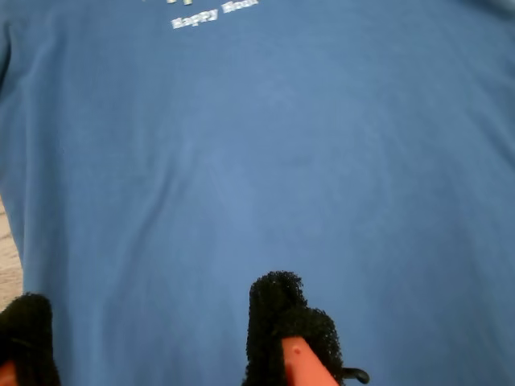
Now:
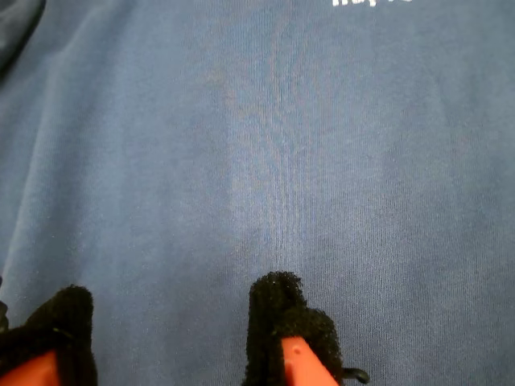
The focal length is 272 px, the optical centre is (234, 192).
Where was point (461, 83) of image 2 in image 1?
[245, 63]
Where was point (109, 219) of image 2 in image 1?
[76, 163]
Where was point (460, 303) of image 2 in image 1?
[249, 168]
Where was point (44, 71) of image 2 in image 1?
[22, 88]
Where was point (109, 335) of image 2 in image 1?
[88, 219]
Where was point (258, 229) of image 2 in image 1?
[155, 153]
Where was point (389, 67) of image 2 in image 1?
[210, 60]
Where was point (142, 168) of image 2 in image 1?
[90, 133]
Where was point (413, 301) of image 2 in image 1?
[228, 171]
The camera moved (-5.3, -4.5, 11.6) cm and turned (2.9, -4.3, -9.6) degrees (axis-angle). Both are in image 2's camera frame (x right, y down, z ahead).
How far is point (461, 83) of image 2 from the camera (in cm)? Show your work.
Match in image 1: (245, 63)
Lens distortion: small
Corrected for the turn = (245, 63) rotated by (-2.9, 4.3, 9.6) degrees = (285, 84)
Shift in x = 285 - 461 = -176 px
Pixels from centre = 285 - 234 = 51 px
Depth = (focal length * move right - pixels from centre * move ahead) / shift = (272 * (-5.3) - 51 * 11.6) / (-176) = (-1441.6 - 591.6) / (-176) = -2033.2 / (-176) = 11.6 cm
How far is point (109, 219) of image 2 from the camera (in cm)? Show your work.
Match in image 1: (76, 163)
Lens distortion: small
Corrected for the turn = (76, 163) rotated by (-2.9, 4.3, 9.6) degrees = (109, 155)
Shift in y = 155 - 219 = -64 px
Pixels from centre = 155 - 192 = -37 px
Depth = (focal length * move down - pixels from centre * move ahead) / shift = (272 * (-4.5) - (-37) * 11.6) / (-64) = (-1224 - (-429.2)) / (-64) = -794.8 / (-64) = 12.4 cm
